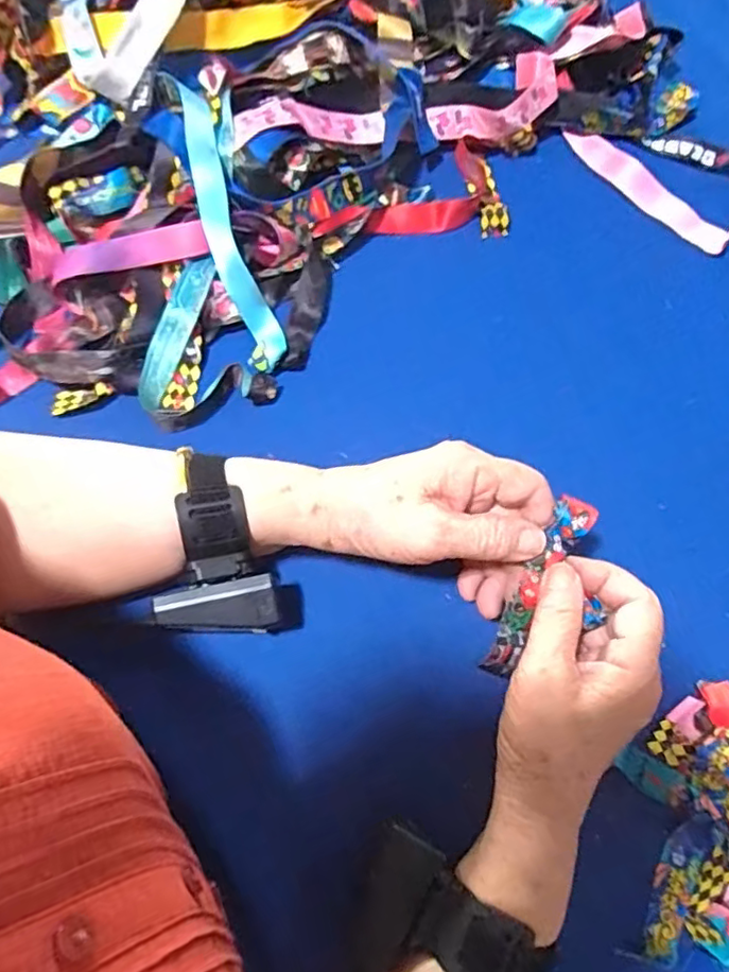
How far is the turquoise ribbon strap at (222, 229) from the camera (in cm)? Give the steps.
Edge pixels: (178, 81), (273, 370)
Physical size ~ 20.0 cm
Size in pixels = sqrt((273 - 178)**2 + (370 - 81)**2) = 304 px
Focal length ~ 620 px
Depth = focal length * physical size / size in pixels = 620 * 20.0 / 304 = 40.8 cm
